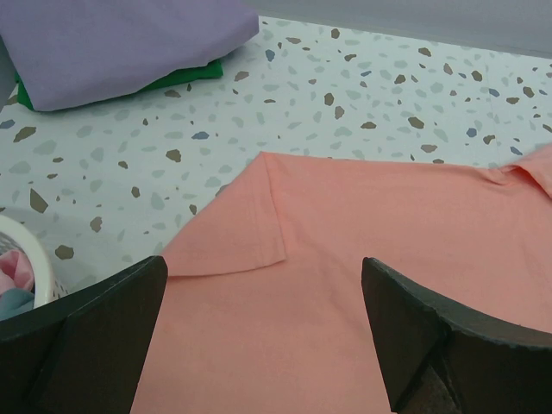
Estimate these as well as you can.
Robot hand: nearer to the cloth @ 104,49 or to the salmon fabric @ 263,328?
The salmon fabric
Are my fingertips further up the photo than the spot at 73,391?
Yes
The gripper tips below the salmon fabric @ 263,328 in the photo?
No
